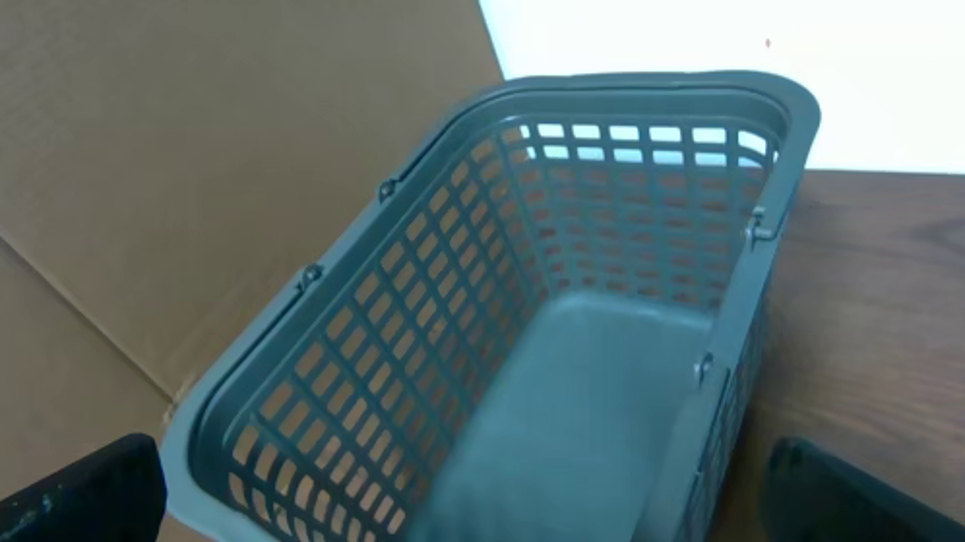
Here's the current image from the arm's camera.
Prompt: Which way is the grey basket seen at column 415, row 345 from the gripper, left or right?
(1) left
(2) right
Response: 1

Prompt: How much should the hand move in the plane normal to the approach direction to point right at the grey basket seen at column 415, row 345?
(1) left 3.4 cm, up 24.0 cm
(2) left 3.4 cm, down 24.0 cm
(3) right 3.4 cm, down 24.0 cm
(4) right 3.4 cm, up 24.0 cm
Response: 2

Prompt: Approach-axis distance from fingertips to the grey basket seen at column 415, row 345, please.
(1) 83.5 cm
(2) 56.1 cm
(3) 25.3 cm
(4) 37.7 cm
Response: 4

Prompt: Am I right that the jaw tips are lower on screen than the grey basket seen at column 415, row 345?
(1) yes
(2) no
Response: 1

